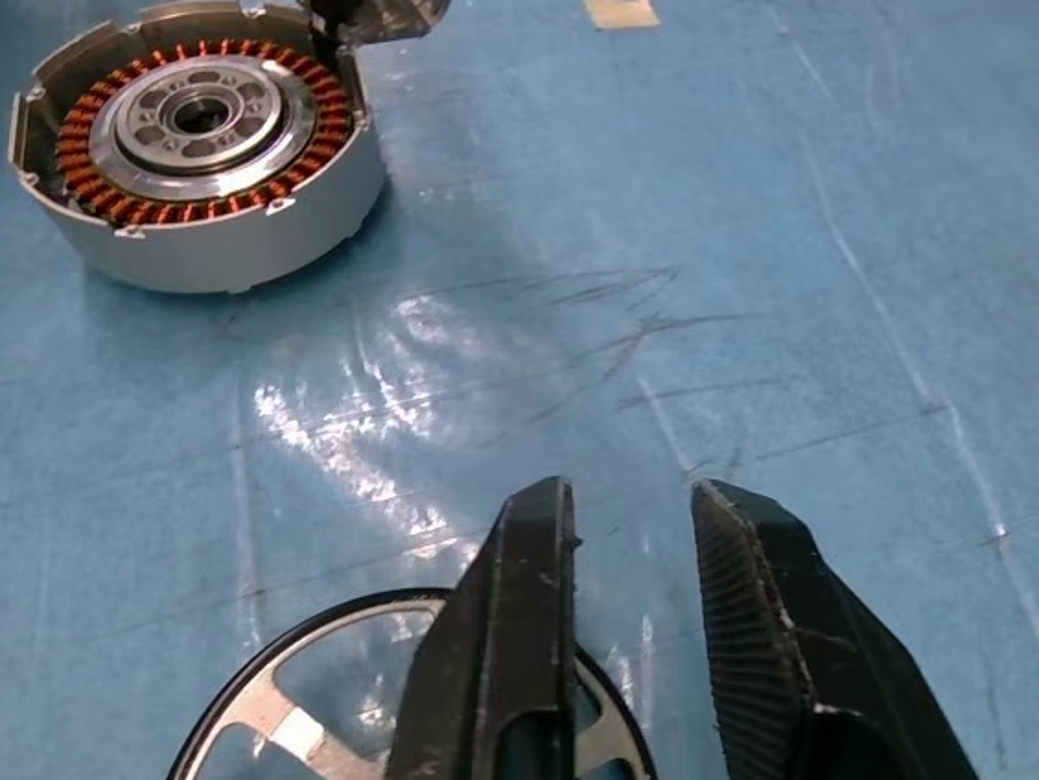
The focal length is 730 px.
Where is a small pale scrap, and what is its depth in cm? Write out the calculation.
Location: (619, 10)
Endpoints: (586, 10), (654, 10)
Apparent size = 654 - 586 = 68 px
Real size: about 2.6 cm
Depth = focal length * real size / apparent size = 730 * 2.6 / 68 = 27.9 cm
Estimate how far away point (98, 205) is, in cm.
18.2
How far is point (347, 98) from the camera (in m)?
0.204
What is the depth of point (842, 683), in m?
0.063
